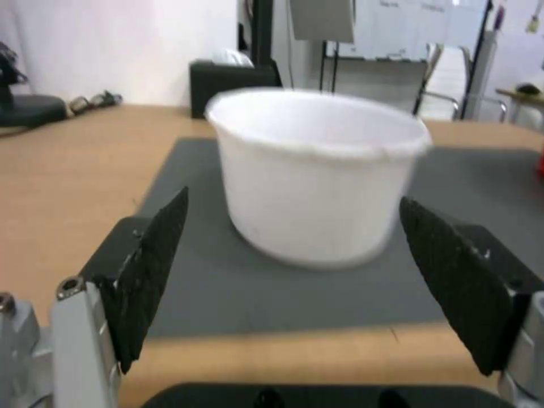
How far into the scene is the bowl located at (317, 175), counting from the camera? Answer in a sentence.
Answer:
From the lens, the bowl located at (317, 175) is about 22.3 centimeters away.
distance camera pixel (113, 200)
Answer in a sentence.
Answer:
The camera's distance to pixel (113, 200) comes out to 33.4 centimeters.
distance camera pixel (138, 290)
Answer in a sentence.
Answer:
The camera depth at pixel (138, 290) is 8.7 centimeters.
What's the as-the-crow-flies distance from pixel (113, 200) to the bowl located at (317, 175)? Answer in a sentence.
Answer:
Measured in 3D, the distance from pixel (113, 200) to the bowl located at (317, 175) is 25.6 centimeters.
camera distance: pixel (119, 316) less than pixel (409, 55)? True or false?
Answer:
true
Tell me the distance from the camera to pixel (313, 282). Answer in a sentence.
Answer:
The camera's distance to pixel (313, 282) comes out to 24.4 centimeters.
